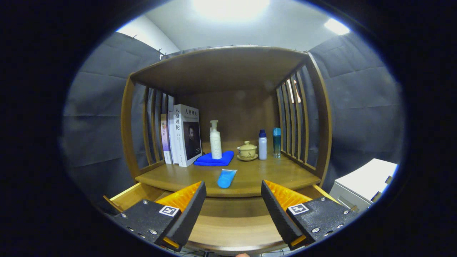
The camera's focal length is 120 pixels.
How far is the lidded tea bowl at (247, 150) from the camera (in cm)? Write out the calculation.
Real span ≈ 6.8 cm
Edge pixels: (238, 151), (255, 151)
Apparent span = 255 - 238 = 17 px
Distance from the camera = focal length * real span / apparent span = 120 * 6.8 / 17 = 48.0 cm
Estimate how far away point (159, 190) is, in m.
0.304
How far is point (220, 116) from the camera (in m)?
0.551
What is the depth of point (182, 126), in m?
0.399
